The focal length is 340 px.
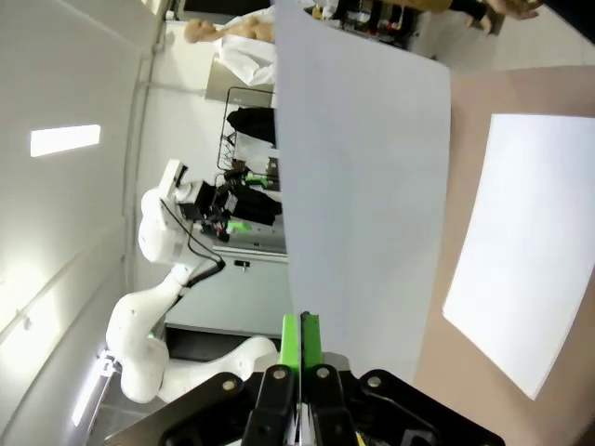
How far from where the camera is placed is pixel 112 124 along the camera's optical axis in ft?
10.328

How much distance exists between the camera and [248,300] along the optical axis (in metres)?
4.785

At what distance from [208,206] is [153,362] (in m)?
0.481

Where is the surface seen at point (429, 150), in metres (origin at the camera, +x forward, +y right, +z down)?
(0.169, 0.071, -0.045)

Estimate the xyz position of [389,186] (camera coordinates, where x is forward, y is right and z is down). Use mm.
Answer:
(161, 45, -23)

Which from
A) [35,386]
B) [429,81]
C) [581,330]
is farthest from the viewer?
[35,386]

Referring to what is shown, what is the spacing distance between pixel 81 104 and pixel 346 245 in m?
3.172

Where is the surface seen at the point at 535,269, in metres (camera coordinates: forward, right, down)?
(0.301, 0.258, 0.040)

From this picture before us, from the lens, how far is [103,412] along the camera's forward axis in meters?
2.864

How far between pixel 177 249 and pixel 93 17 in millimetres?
2770

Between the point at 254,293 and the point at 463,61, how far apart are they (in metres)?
3.984

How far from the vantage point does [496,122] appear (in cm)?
37.9

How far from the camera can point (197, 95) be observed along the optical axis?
13.139 ft

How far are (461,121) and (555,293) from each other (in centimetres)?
30.6

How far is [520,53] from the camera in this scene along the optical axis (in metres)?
1.212

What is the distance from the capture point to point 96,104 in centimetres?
266.0

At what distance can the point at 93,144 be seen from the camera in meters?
2.796

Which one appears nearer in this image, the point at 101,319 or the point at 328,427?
the point at 328,427

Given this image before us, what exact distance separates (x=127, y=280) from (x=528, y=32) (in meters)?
5.048

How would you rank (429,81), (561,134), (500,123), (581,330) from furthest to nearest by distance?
1. (500,123)
2. (561,134)
3. (581,330)
4. (429,81)

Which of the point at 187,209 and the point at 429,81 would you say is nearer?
the point at 429,81

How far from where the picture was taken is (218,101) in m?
4.071

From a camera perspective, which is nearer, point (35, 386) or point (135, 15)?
point (35, 386)
